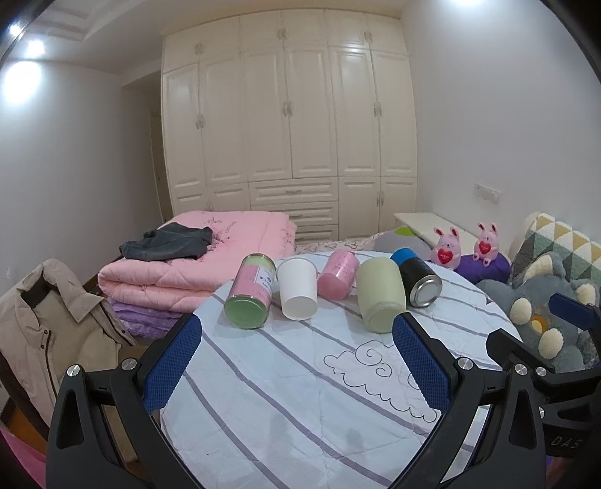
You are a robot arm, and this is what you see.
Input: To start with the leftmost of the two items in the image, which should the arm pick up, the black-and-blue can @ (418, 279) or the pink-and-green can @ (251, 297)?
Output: The pink-and-green can
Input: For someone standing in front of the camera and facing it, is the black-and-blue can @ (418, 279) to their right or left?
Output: Left
